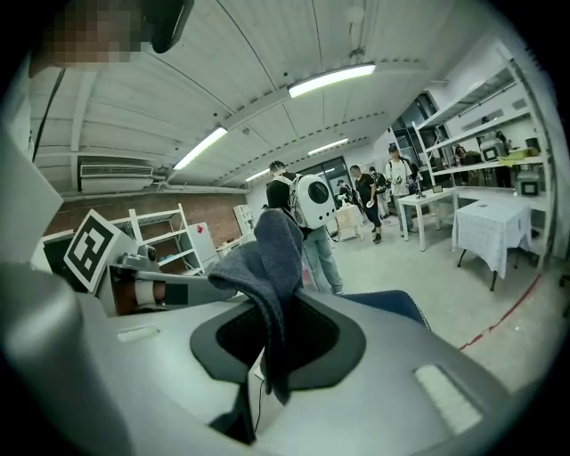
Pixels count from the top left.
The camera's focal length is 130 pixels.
Work out how far the spot at 215,138 is from the camera's viewpoint. Answer: roughly 5.3 feet
Work out how far the spot at 332,101 is from the camera's viewpoint. Answer: roughly 6.4 feet
Work out how far the spot at 375,223 is from the camera's viewpoint. Answer: roughly 7.8 feet
Work out how far the spot at 169,272 is from the camera's viewpoint. Answer: roughly 7.4 feet
Work out how far the spot at 358,123 is from the camera's viewpoint. Answer: roughly 9.4 feet
Work out how far the spot at 395,165 is from the camera's viewpoint. Answer: roughly 6.0 feet
